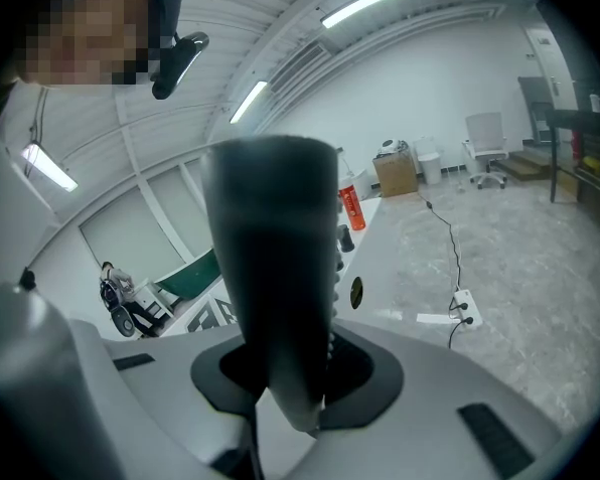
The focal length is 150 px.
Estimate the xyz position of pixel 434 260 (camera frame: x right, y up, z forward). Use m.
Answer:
(0.976, -0.146, 0.883)

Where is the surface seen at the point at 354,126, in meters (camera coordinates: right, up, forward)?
(1.093, 2.295, 2.541)

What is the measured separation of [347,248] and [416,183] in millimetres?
2407

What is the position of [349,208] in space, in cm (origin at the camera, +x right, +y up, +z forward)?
(18.9, 11.9, 55.5)

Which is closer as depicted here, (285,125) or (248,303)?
(248,303)

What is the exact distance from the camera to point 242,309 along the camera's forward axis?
84mm

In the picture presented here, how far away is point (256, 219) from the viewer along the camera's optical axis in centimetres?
7.7

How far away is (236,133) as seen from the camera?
3.43 meters

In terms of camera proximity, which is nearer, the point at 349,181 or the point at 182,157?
the point at 349,181

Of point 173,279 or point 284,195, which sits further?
point 173,279

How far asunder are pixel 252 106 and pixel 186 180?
2.25m

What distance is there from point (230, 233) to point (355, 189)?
298.3 centimetres

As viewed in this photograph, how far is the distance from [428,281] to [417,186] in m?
1.96

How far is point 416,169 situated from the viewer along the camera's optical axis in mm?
2343

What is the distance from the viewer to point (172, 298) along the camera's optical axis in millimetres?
2545

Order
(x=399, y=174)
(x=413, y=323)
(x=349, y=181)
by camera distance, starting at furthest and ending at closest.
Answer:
(x=399, y=174)
(x=413, y=323)
(x=349, y=181)

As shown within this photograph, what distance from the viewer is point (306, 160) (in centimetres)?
7.6

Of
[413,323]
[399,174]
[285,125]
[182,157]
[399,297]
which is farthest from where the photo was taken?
[285,125]

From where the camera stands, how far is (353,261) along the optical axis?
0.46 metres

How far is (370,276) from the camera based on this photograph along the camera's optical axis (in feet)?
1.88

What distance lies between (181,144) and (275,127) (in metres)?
2.37

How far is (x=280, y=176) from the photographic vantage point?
2.92 inches

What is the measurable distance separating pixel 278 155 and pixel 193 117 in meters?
3.65
